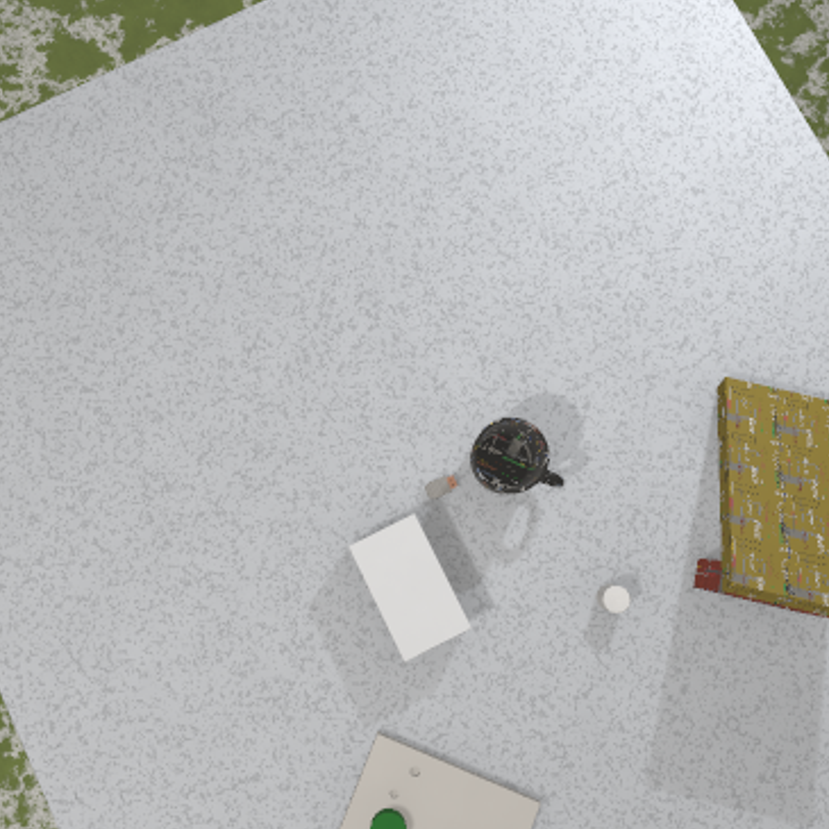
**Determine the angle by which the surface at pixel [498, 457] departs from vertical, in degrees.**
90

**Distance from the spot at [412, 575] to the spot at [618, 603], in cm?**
23

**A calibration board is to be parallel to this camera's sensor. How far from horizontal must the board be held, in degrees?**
9

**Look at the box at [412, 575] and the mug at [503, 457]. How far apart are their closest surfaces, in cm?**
8

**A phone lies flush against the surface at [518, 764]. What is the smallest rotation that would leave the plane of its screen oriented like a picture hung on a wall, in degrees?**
90

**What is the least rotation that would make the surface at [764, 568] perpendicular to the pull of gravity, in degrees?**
25

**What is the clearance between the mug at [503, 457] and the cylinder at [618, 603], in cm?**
12

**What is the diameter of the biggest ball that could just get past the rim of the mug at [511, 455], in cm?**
7

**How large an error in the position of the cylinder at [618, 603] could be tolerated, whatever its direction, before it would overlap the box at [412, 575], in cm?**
15

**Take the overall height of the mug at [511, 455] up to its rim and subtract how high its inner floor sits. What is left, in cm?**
7

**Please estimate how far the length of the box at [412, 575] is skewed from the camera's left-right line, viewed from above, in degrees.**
63

